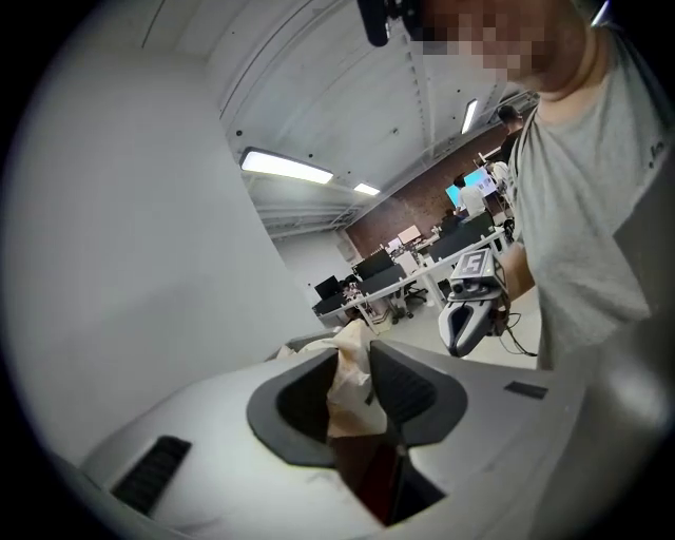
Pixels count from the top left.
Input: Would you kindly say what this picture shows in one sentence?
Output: The picture shows a gripper's-eye view of an office, with a pale crumpled item between the jaws, a person in a grey shirt at the right, and desks with screens behind.
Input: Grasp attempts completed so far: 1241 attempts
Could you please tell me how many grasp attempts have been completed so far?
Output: So far, 1241 grasp attempts have been completed.
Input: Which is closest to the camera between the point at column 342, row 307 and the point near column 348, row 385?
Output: point near column 348, row 385
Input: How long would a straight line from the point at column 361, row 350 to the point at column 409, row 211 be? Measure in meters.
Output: 4.96
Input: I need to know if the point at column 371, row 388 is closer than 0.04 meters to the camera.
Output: no
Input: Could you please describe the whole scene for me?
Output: This is a tilted, fisheye view of an open office with a white ceiling, a plain pale wall and a brick wall at the far end. In the foreground, a gripper's dark jaws are around something pale and crumpled, while a person in a grey T-shirt stands at the right beside another gripper device. Desks with monitors and a few other people can be seen in the background.
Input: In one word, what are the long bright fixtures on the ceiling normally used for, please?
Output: Lighting
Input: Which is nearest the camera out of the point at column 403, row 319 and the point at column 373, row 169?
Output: point at column 403, row 319
